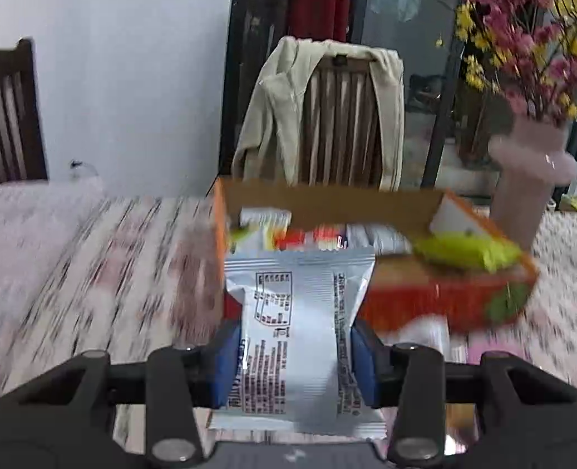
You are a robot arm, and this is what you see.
(1) Of the orange cardboard box at pixel (443, 296) and the green packet at pixel (468, 252), which sits deeper in the scene?
Solution: The green packet, I'd say.
(2) Taking the coat-draped chair at pixel (332, 118) as the closer one, how much farther is the surface at (210, 159)? No need to be exact.
Solution: Something like 57 cm.
(3) Which is farther out, the silver snack packet at pixel (297, 325) or the floral tablecloth at pixel (53, 279)?
Solution: The floral tablecloth sits farther back.
(4) By what amount is the surface at (216, 311) deeper than the surface at (212, 371)? No need to be exact.
Solution: My estimate is 29 cm.
(5) please estimate depth for the surface at (375, 239)
No need to be exact.
Solution: Around 51 cm.
(6) Check whether the surface at (522, 121) lies at a greater depth than the surface at (341, 326).
Solution: yes
(7) Find the distance between the surface at (265, 387) and the camera. No need to be exact.
Solution: Estimated at 13 cm.
(8) What is the distance between the green packet at pixel (468, 252) and the coat-draped chair at pixel (332, 118), measured point to point? No need to be exact.
Solution: It comes to 90 cm.
